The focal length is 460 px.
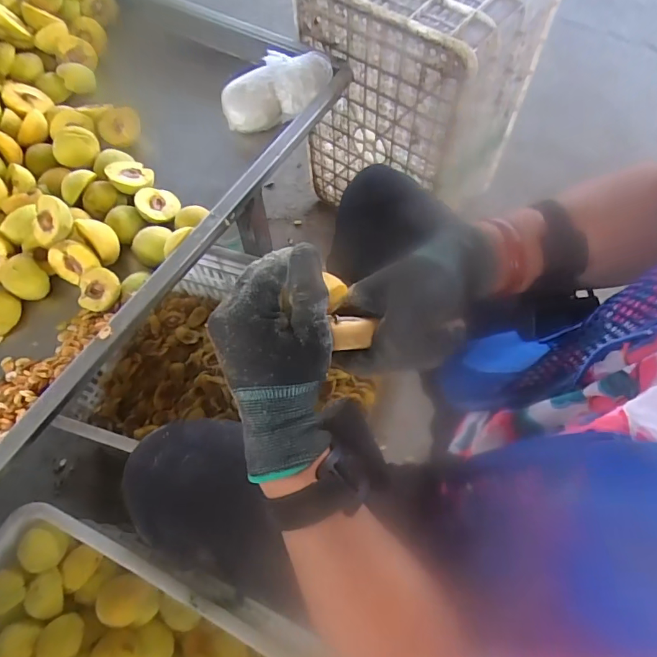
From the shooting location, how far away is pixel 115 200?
0.650 m

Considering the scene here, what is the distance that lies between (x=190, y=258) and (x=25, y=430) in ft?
0.863

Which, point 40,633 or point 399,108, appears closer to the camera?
point 40,633

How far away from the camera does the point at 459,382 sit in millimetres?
493

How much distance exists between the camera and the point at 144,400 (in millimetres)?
842

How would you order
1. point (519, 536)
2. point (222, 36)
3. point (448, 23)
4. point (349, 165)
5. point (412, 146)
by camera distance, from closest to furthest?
point (519, 536), point (448, 23), point (222, 36), point (412, 146), point (349, 165)

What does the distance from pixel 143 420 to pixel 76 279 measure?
0.329 metres

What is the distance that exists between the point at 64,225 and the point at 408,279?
0.466m

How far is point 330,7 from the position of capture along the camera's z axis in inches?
30.18

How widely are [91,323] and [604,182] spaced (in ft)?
1.848

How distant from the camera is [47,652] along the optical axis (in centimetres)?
55.2

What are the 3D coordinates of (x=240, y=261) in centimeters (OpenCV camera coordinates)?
(-15.4, -11.8, 80.6)

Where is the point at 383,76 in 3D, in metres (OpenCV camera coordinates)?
(0.094, -0.430, 0.784)

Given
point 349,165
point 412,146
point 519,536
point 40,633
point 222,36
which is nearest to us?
point 519,536

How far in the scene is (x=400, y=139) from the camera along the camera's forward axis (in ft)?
2.987

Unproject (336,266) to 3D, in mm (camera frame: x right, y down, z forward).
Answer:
(15, -116, 864)

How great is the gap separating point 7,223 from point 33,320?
132mm

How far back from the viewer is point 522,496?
0.260 metres

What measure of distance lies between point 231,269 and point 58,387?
0.395 meters

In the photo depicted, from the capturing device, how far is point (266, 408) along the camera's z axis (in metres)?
0.283

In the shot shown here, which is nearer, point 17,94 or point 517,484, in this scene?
point 517,484

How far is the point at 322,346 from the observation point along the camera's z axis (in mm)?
279

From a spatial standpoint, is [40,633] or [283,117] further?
[283,117]
